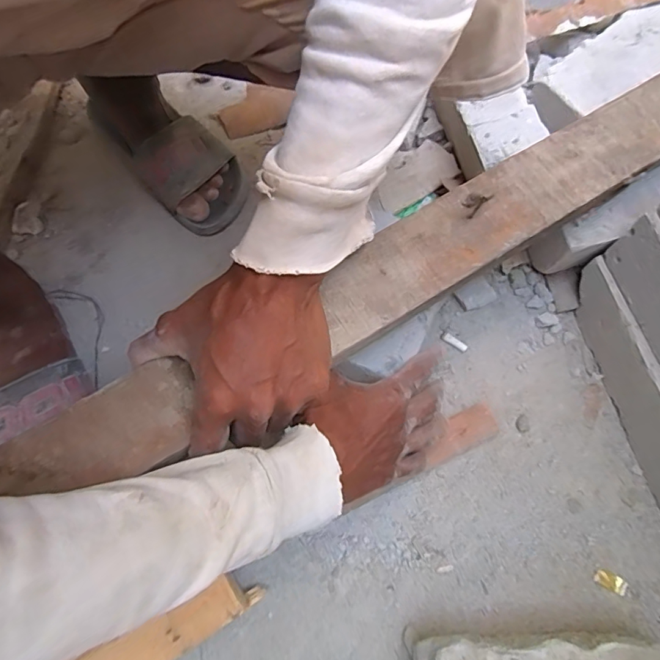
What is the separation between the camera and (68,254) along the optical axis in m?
0.570

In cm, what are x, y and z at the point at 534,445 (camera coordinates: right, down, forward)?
(21.0, 11.8, 47.3)

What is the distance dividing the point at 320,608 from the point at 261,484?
214 mm

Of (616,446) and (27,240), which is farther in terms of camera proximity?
(27,240)

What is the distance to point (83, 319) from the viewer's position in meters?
0.532

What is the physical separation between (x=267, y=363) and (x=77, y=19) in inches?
9.70

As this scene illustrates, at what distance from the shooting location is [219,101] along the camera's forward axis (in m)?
0.676

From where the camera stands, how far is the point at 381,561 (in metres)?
0.433

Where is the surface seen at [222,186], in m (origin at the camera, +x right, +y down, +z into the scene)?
(-0.135, -0.181, 0.581)

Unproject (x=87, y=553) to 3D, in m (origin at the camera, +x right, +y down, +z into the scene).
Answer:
(-0.112, 0.103, 0.212)

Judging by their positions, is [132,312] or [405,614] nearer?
[405,614]

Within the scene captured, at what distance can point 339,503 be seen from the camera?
31.8 centimetres

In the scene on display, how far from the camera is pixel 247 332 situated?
0.962 ft

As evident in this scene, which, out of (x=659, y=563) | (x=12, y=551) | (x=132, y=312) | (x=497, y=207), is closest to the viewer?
(x=12, y=551)

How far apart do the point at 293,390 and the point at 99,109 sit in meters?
0.473

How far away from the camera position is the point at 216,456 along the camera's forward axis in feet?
0.962

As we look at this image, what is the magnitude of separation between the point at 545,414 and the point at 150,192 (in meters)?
0.534

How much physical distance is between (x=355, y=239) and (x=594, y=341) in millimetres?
327

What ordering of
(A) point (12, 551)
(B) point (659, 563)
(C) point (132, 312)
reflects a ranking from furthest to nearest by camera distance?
1. (C) point (132, 312)
2. (B) point (659, 563)
3. (A) point (12, 551)

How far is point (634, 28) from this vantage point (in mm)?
576

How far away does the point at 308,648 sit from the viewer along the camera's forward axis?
0.411 meters

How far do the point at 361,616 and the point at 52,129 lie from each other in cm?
70.8
